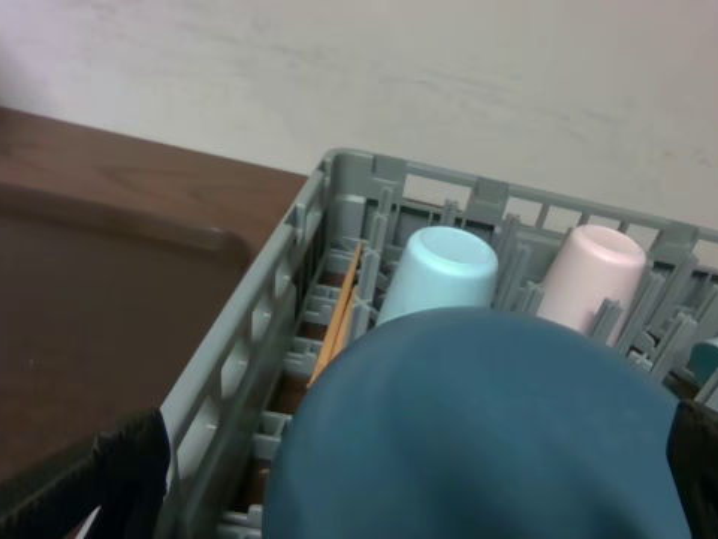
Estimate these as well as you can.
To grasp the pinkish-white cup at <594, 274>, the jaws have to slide right.
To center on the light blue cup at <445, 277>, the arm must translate right.
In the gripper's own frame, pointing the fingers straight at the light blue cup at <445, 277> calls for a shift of 1.2 cm right and 4.7 cm down.
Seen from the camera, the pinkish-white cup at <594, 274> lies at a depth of 34.0 cm.
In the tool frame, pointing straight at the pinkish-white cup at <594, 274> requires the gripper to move down.
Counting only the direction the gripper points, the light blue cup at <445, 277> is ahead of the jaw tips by 17.4 cm.
